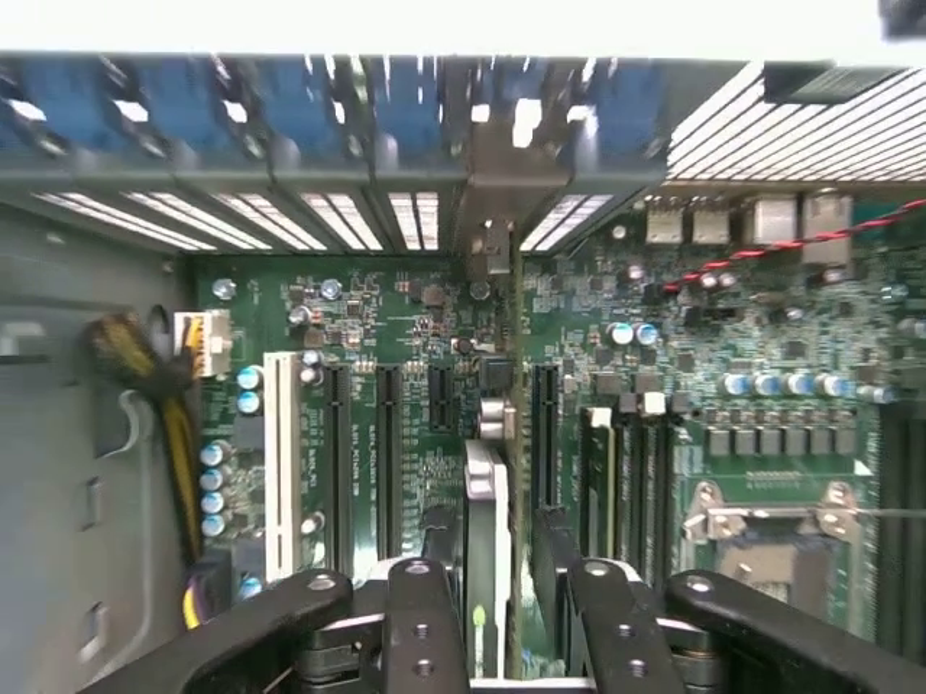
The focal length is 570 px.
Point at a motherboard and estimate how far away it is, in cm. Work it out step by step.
Location: (696, 412)
Edges: (201, 412), (880, 427)
Apparent size = √((880 − 201)² + (427 − 412)²) = 679 px
True size ≈ 27.7 cm
Depth = focal length × true size ÷ apparent size = 570 × 27.7 ÷ 679 = 23.3 cm
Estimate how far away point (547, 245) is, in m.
0.200
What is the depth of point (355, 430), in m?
0.226
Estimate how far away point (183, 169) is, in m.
0.116
